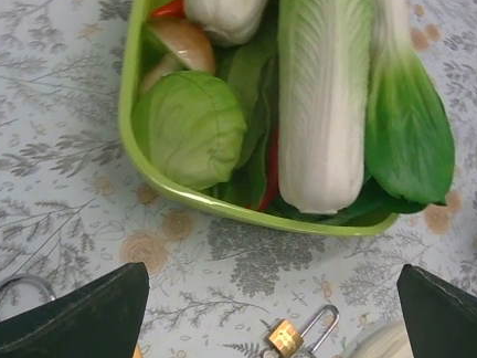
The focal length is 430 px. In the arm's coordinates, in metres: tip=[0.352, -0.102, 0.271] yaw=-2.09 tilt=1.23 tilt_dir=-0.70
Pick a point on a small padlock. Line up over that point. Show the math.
Small padlock: pixel (286, 336)
Going straight down, the gripper lands at: (141, 323)
Gap right in the image ≈ 0.132 m
Gap up in the image ≈ -0.007 m
Image right, in the arm's axes = (cos(yaw), sin(yaw)) = (cos(-2.09), sin(-2.09)) = (-0.496, -0.868)
Image up, in the arm's axes = (-sin(yaw), cos(yaw)) = (0.868, -0.496)
Move = gap right * image right + gap up * image up = 0.132 * (-0.496, -0.868) + (-0.007) * (0.868, -0.496) = (-0.072, -0.111) m
Target = tip + move = (0.352, -0.102) + (-0.072, -0.111) = (0.280, -0.213) m
Length of the move = sqrt((-0.072)^2 + (-0.111)^2) = 0.132 m
Lined up to begin with (within 0.02 m)? 0.132 >= 0.02, so no
